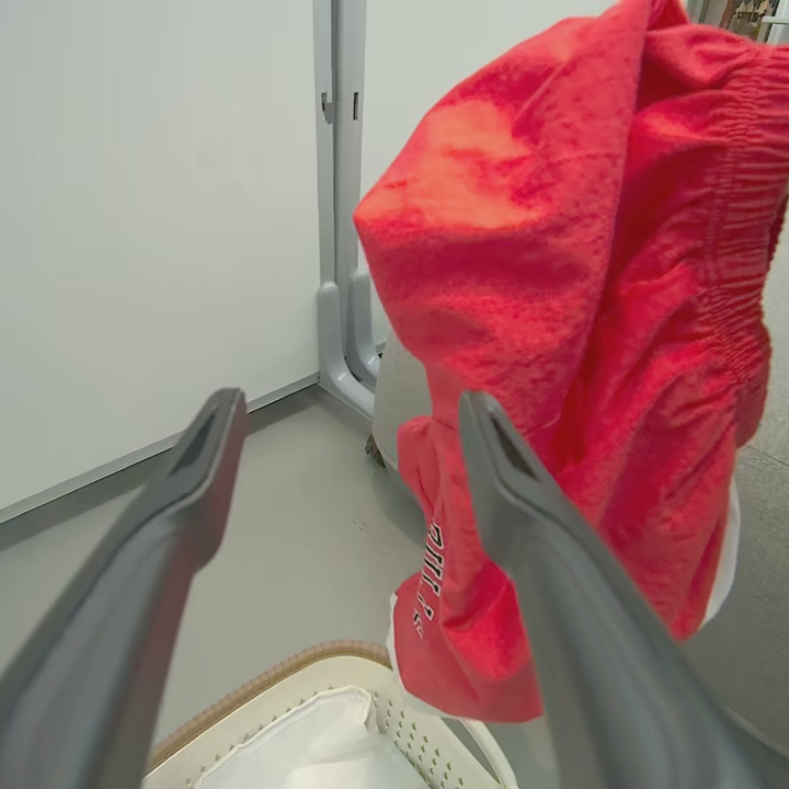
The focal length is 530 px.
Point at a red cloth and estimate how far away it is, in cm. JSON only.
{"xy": [572, 209], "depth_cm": 14.6}
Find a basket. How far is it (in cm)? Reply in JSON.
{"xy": [339, 664], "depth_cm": 43.0}
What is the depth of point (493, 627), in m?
0.20
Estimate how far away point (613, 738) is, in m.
0.06
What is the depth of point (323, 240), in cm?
79.8
